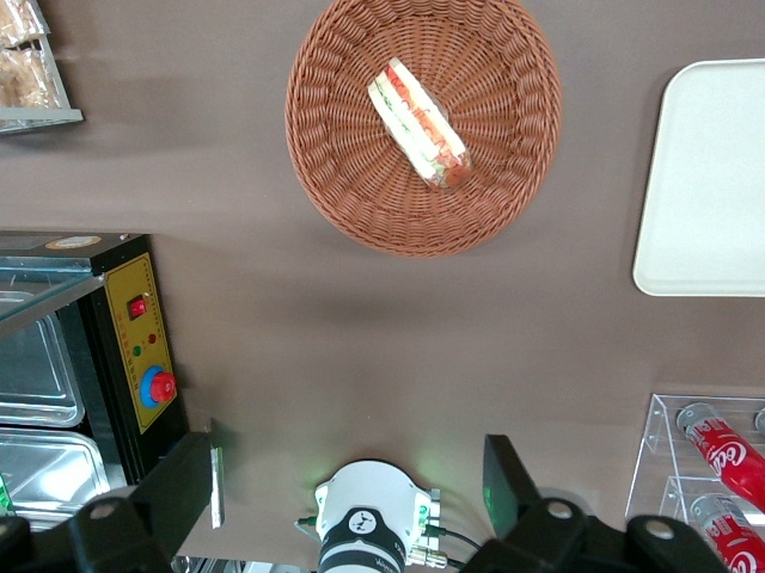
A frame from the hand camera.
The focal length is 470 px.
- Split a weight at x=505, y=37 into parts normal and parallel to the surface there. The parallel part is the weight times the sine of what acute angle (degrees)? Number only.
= 65
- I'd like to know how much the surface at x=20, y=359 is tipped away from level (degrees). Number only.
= 1
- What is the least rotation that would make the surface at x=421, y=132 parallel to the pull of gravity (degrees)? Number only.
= 48
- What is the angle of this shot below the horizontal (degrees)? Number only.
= 68
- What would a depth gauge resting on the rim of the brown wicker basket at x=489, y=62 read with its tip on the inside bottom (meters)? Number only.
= 0.05
